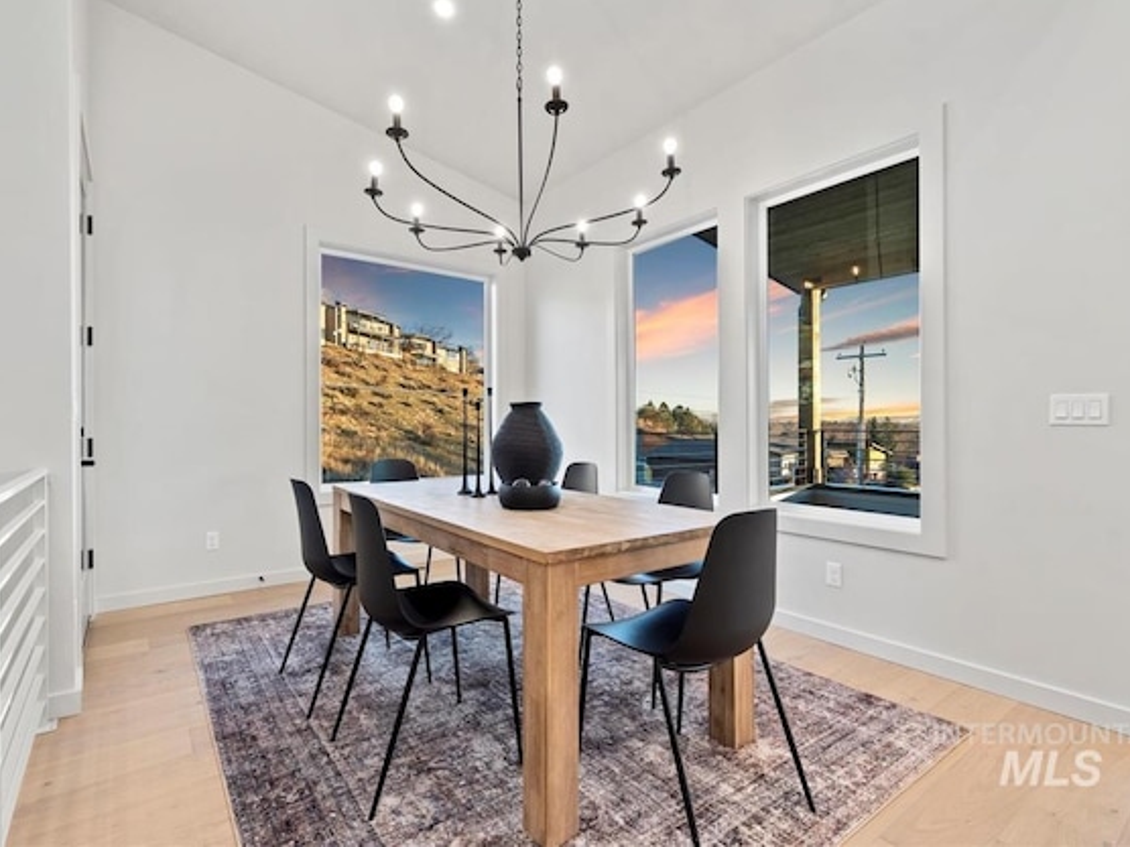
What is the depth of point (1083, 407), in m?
2.213
